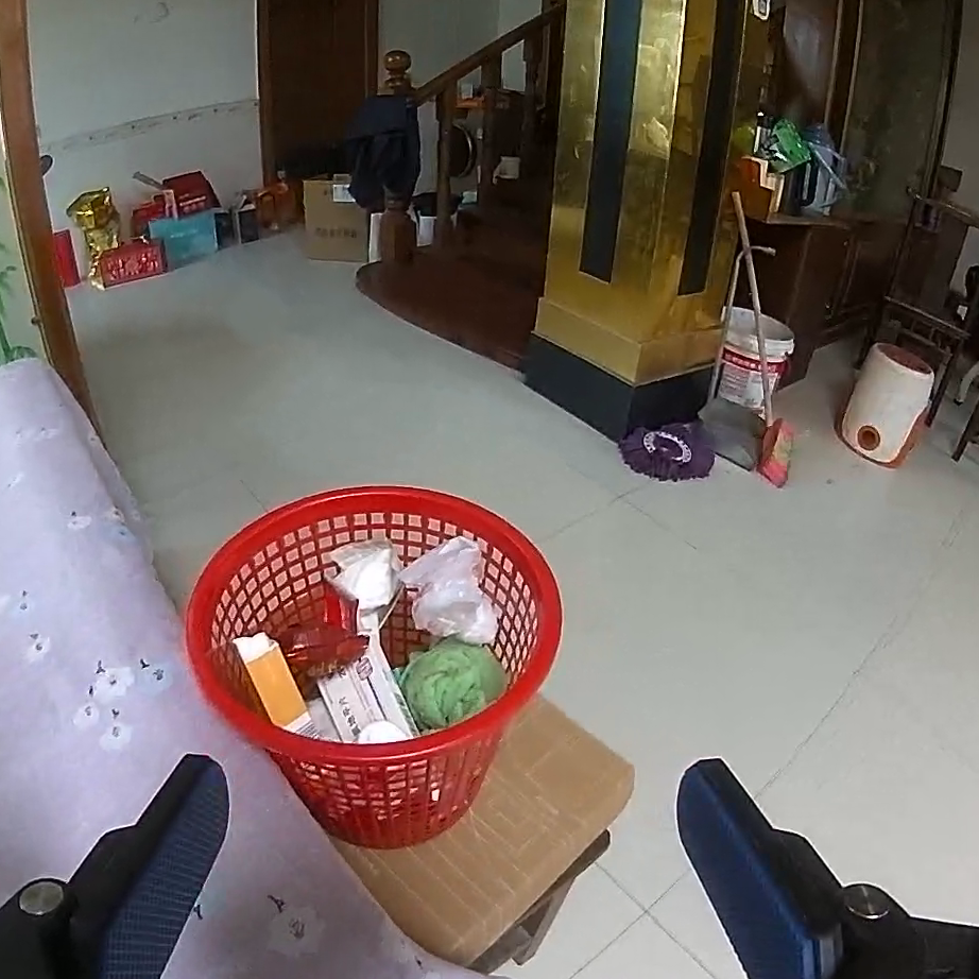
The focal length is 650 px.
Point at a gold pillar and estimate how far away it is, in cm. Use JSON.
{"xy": [635, 171], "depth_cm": 147.8}
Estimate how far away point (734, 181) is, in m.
1.553
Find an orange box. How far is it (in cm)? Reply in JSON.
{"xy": [269, 681], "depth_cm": 35.7}
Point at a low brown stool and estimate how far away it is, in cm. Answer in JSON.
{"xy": [550, 808], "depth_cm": 46.3}
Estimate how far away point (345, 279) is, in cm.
311.1
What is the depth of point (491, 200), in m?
2.808
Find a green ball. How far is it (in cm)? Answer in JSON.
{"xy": [454, 686], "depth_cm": 39.3}
